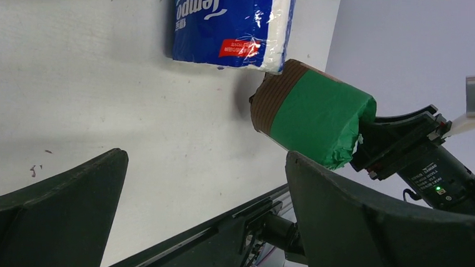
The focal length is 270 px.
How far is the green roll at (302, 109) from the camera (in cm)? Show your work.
Actual size ≈ 13.7 cm
Endpoints: (258, 89), (358, 136)
Size in pixels = √((358 - 258)² + (136 - 89)²) = 110 px
Distance from the camera = focal length × actual size / size in pixels = 270 × 13.7 / 110 = 33.6 cm
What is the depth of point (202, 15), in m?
0.219
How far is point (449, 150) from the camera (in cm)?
65.4
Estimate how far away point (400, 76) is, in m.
0.709
